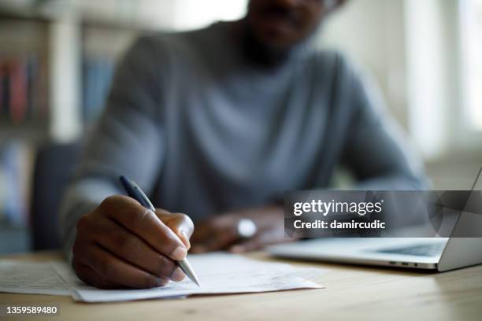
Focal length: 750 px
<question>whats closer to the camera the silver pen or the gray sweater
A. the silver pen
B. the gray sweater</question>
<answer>A</answer>
